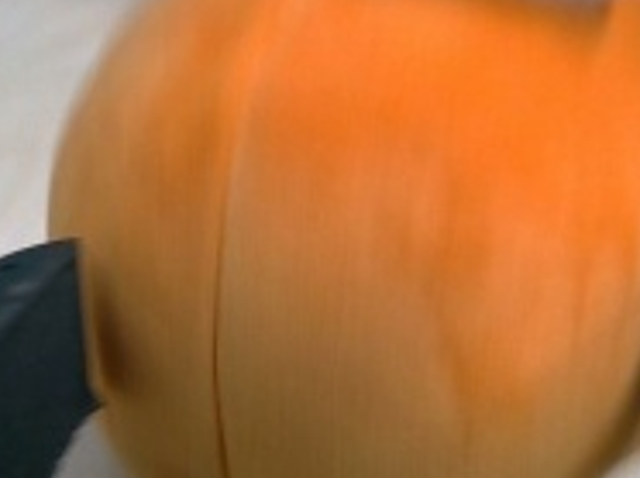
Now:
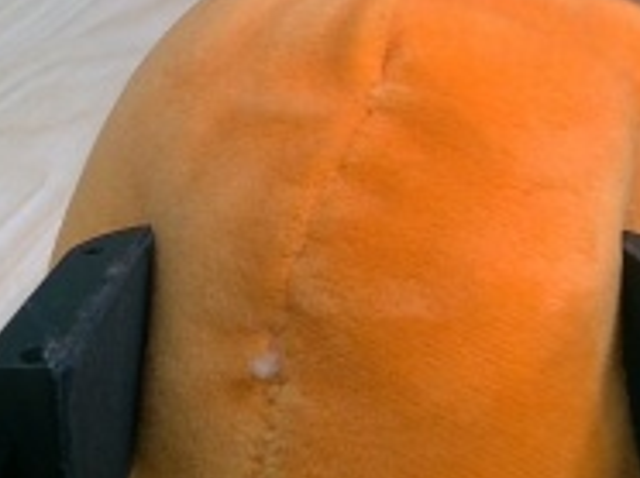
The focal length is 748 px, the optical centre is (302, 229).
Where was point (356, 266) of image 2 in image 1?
moved
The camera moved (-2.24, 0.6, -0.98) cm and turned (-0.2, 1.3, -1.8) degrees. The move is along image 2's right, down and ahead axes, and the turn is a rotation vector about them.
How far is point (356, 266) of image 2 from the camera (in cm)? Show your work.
Match in image 1: it moved, so can't triangulate
Estimated depth ≈ 7.5 cm
